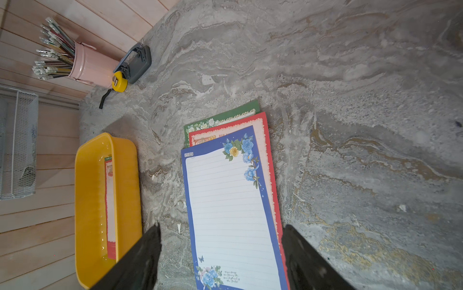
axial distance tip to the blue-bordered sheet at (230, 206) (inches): 5.6
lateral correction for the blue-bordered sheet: right
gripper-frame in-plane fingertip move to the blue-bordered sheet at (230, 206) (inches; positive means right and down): 0.5, 5.1
